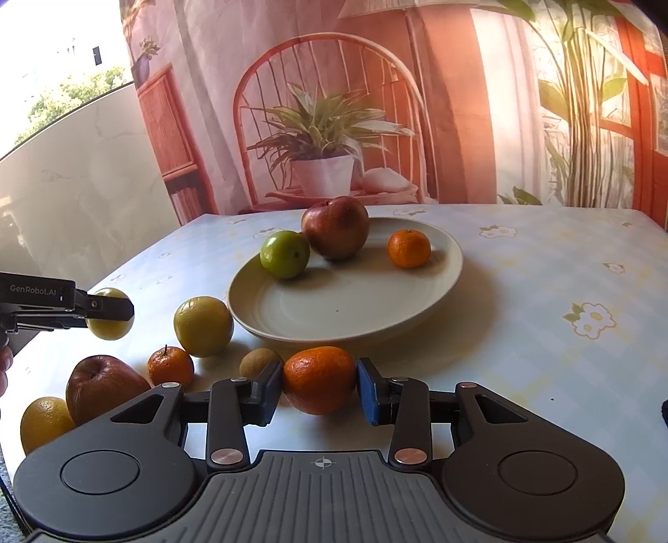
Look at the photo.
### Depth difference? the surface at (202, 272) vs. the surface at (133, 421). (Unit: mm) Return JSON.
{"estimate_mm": 320}

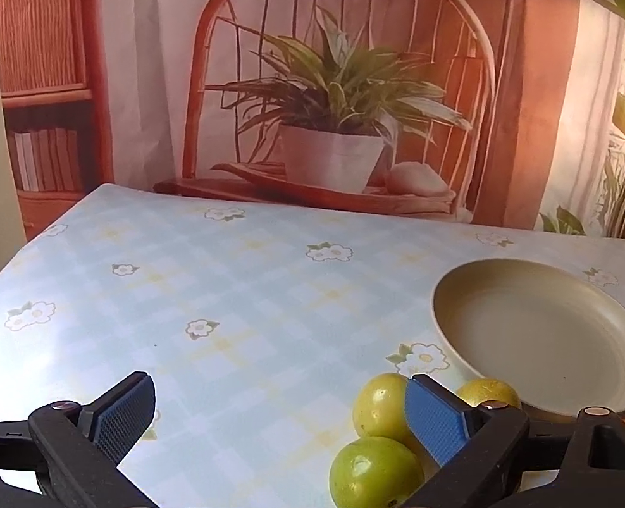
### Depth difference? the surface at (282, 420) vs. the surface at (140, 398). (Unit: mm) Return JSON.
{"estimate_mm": 146}

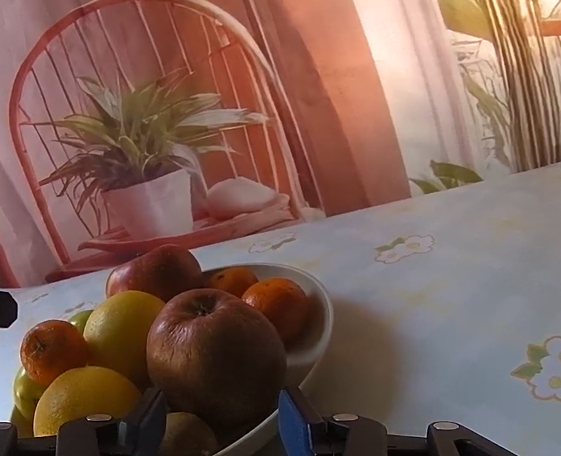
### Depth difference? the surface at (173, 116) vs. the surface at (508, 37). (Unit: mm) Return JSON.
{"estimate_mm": 106}

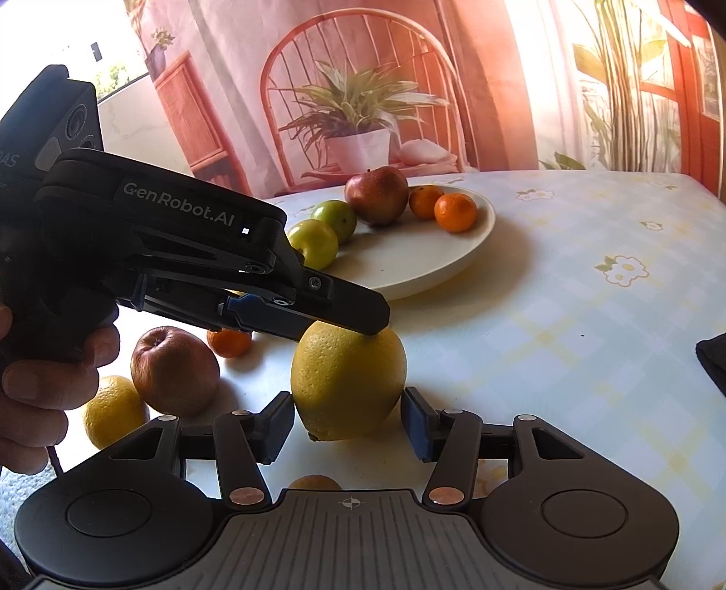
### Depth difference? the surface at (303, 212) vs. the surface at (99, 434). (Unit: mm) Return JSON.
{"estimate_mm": 316}

